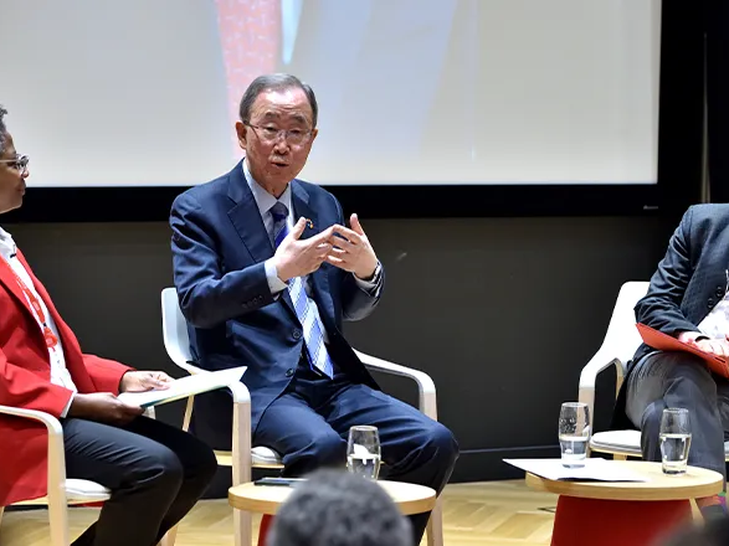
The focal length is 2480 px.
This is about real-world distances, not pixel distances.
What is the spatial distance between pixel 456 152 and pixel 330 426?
3.25 metres

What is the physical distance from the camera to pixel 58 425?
5.23 m

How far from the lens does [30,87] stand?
27.1 feet

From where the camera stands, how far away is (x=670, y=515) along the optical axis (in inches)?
219

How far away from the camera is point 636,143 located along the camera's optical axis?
32.2 feet

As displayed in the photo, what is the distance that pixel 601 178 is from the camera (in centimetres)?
976

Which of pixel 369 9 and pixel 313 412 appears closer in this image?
pixel 313 412

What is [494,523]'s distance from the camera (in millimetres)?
8342

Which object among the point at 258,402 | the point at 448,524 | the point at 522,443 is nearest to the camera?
the point at 258,402

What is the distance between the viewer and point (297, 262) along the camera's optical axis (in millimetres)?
6004

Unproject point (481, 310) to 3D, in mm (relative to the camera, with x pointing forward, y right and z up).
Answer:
(9678, 455, -148)

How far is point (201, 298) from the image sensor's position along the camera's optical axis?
20.1 ft

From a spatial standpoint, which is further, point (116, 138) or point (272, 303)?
point (116, 138)

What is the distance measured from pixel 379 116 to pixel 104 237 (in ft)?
3.85

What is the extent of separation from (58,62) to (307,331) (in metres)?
2.18

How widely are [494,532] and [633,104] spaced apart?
7.88 ft

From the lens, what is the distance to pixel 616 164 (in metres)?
9.78

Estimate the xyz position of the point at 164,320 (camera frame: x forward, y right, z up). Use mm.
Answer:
(6787, -546, -131)

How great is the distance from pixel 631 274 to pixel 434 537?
383cm

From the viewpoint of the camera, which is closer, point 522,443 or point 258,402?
point 258,402

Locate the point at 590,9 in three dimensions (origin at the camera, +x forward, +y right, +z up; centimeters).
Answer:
(963, 88, 102)

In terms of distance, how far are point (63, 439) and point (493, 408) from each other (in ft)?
14.8

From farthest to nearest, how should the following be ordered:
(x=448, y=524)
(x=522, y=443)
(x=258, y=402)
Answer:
(x=522, y=443) > (x=448, y=524) > (x=258, y=402)
